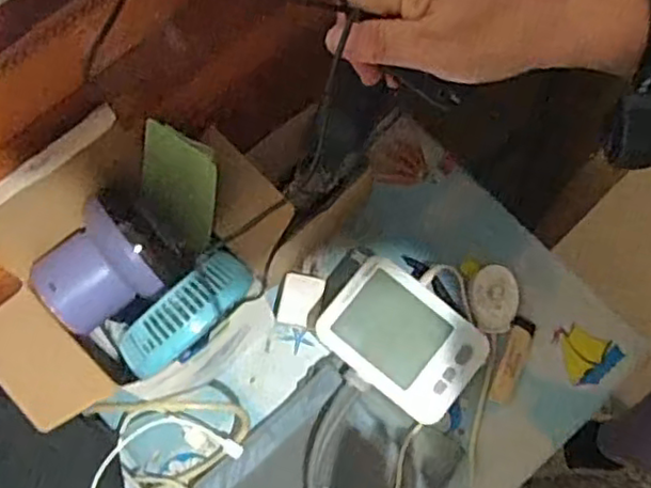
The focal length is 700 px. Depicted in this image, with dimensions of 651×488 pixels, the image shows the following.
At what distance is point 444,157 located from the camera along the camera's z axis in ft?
2.309

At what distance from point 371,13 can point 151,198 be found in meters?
0.209

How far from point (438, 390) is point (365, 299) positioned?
0.324 ft

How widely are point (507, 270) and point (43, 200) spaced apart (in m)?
0.399

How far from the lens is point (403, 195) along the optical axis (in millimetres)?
683

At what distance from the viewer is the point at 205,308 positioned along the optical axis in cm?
44.4

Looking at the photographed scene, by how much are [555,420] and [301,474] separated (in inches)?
9.15

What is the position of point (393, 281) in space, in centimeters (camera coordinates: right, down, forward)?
(5.9, 3.3, 60.8)

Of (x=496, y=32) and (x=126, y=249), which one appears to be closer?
(x=496, y=32)

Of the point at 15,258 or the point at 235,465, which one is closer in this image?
the point at 15,258

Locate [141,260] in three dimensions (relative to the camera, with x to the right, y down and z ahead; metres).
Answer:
(-0.122, 0.011, 0.462)

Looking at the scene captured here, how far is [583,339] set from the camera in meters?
0.635

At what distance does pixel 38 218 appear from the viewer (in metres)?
0.467

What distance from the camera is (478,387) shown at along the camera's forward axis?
625 millimetres

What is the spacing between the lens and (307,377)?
0.631 metres

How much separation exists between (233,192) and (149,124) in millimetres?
74

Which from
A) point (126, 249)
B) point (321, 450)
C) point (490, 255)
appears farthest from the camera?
point (490, 255)

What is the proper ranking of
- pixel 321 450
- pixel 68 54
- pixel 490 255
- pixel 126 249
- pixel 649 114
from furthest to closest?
1. pixel 490 255
2. pixel 321 450
3. pixel 126 249
4. pixel 68 54
5. pixel 649 114

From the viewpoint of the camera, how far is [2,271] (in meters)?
0.489

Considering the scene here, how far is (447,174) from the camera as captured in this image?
697 mm

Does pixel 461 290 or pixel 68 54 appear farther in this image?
pixel 461 290

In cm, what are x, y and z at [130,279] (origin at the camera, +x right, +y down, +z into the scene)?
(-13.2, 2.4, 47.1)

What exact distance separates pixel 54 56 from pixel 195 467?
37.9 centimetres
